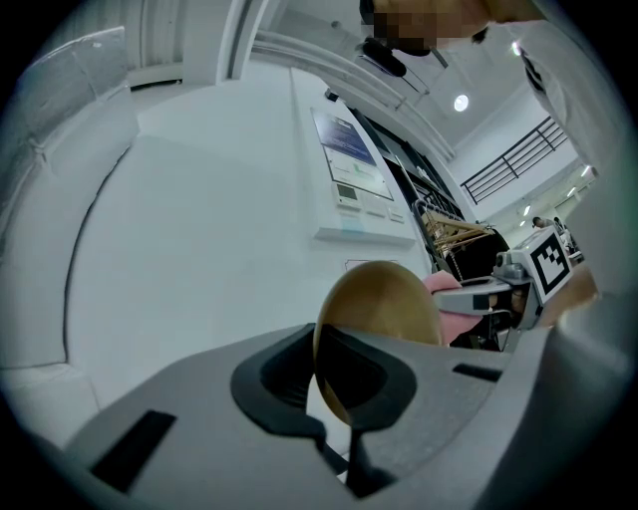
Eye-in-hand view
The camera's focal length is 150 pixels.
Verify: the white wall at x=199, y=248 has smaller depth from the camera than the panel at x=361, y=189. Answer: yes
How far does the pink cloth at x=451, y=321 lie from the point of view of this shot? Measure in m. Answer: 0.153 metres
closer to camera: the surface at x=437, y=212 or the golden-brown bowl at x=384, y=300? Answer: the golden-brown bowl at x=384, y=300
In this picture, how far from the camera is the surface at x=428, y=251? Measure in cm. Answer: 51.4 centimetres
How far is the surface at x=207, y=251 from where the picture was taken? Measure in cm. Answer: 26.6 centimetres
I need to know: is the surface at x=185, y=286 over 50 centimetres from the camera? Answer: no
